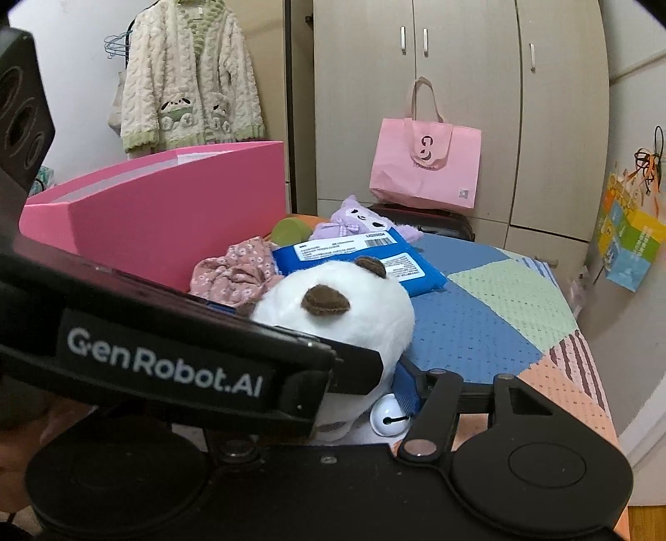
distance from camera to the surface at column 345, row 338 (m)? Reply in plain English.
The distance between the lens and the surface at column 345, row 338 is 0.12 m.
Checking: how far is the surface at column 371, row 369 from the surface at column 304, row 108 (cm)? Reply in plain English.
The surface at column 304, row 108 lies at a distance from the surface at column 371, row 369 of about 132 cm.
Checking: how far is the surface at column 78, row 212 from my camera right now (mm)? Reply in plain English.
The camera is separated from the surface at column 78, row 212 by 141 mm.
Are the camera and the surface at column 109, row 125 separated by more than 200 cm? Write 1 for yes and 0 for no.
0
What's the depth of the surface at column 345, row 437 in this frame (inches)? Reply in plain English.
From where the picture was taken, the surface at column 345, row 437 is about 5 in away.
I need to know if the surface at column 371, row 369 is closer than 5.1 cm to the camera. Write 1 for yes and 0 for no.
0
